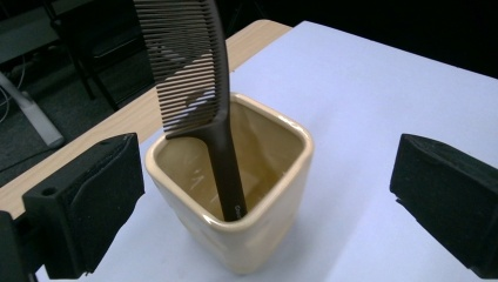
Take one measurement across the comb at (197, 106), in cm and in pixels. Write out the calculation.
Physical span: about 3.9 cm
Edge pixels: (162, 115), (228, 100)
Span in the image = sqrt((228 - 162)^2 + (115 - 100)^2) = 68 px
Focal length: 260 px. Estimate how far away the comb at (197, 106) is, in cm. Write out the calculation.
Distance = focal length * physical span / span in the image = 260 * 3.9 / 68 = 14.9 cm
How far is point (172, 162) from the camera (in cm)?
17.2
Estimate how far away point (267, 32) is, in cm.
48.8
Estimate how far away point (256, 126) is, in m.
0.191
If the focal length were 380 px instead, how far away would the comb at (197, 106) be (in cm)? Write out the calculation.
Distance = focal length * physical span / span in the image = 380 * 3.9 / 68 = 21.8 cm
